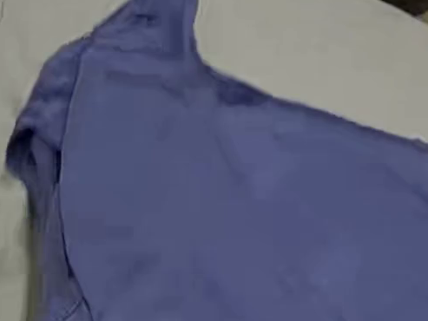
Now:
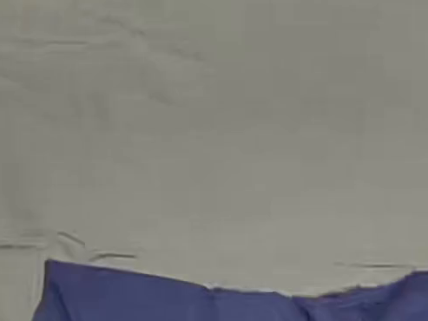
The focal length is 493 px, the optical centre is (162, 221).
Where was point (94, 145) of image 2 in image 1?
[86, 31]
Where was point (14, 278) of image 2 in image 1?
[32, 79]
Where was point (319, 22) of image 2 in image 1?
[247, 6]
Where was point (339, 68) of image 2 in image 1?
[256, 32]
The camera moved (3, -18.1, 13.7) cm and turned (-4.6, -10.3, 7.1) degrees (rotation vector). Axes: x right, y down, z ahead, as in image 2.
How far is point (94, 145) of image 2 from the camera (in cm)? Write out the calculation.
Match in image 1: (86, 31)
Lens distortion: too large to triangulate
Depth: about 34.9 cm
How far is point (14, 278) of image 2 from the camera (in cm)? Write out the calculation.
Match in image 1: (32, 79)
Lens distortion: too large to triangulate
Depth: about 27.8 cm
